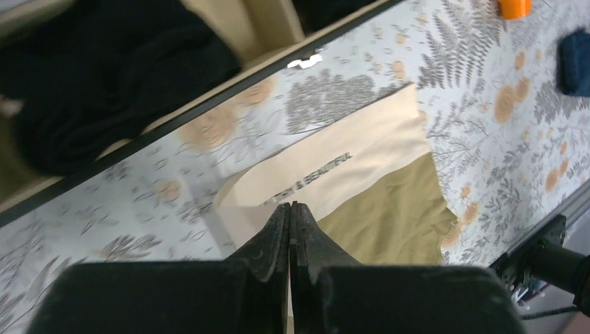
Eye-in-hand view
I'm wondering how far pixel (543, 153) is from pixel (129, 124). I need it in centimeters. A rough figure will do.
approximately 55 cm
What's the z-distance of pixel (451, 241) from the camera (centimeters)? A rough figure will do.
approximately 38 cm
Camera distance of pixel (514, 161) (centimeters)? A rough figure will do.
approximately 42 cm
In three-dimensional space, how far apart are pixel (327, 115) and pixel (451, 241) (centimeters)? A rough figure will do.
approximately 26 cm
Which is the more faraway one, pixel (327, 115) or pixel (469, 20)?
pixel (469, 20)
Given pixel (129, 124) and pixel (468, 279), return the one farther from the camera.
pixel (129, 124)
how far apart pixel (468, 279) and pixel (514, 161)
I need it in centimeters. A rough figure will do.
approximately 48 cm
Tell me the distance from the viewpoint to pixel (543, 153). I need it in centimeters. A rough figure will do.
approximately 46 cm
